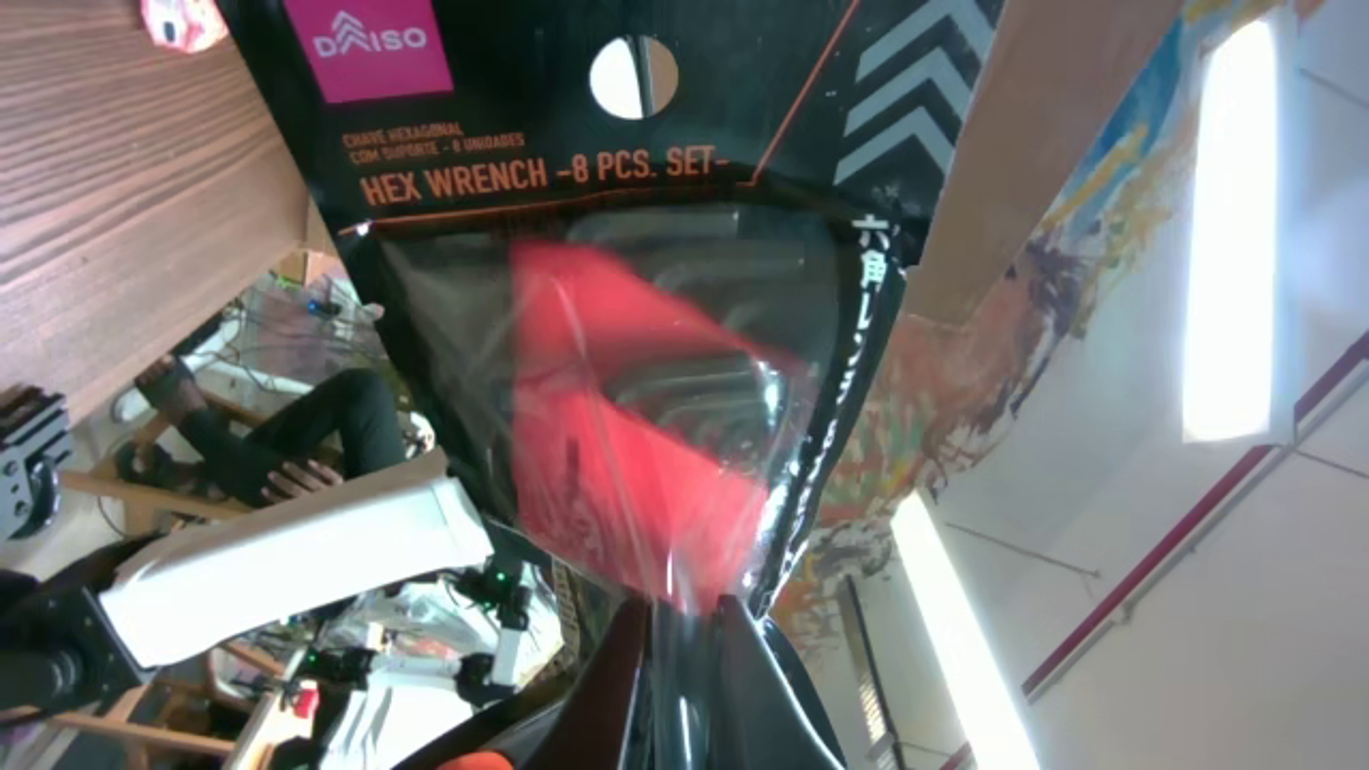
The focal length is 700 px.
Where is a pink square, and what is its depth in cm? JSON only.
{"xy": [368, 39], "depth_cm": 8.0}
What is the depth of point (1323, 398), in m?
1.873
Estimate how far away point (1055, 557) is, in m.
2.468
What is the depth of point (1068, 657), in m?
2.330
